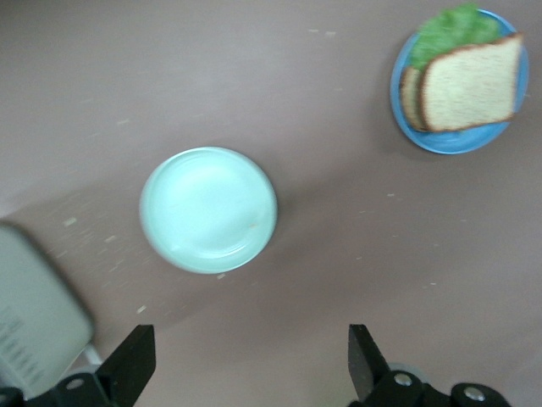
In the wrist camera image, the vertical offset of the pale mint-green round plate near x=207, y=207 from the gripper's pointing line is 1.2 inches up.
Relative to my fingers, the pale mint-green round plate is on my left.
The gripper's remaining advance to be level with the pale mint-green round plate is 14.0 inches.
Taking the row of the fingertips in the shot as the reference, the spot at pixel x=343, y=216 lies above it.
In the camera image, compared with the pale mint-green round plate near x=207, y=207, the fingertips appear lower.
